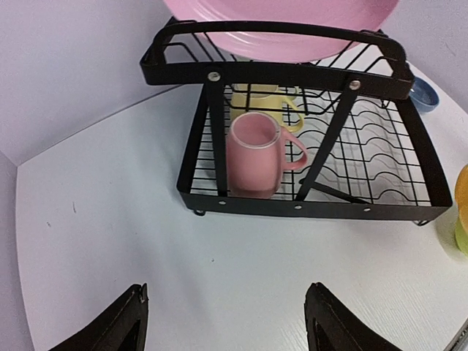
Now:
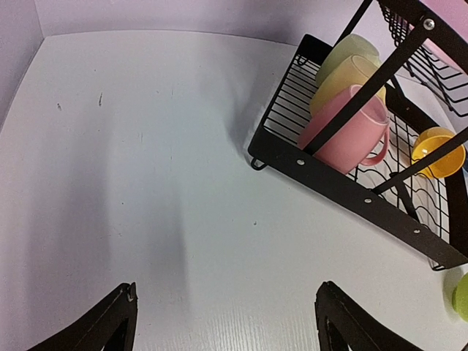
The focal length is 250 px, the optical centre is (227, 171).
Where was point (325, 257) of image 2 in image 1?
[284, 264]
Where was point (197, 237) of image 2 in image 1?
[172, 286]
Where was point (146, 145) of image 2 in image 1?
[116, 231]
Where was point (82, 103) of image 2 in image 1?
[63, 215]
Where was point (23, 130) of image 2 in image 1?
[32, 251]
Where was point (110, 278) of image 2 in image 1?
hidden
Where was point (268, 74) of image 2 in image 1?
hidden
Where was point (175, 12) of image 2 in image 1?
[101, 101]
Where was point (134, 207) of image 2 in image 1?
[123, 280]
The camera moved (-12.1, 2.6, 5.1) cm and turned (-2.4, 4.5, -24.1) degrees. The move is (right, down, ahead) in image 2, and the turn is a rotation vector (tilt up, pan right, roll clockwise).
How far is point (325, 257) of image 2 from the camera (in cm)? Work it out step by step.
Same point in image 1: (284, 264)
Lens distortion: too large to triangulate
Depth by eye ≈ 27.4 cm
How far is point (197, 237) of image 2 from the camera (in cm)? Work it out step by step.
Same point in image 1: (172, 286)
Lens distortion: too large to triangulate
Depth by eye ≈ 25.3 cm
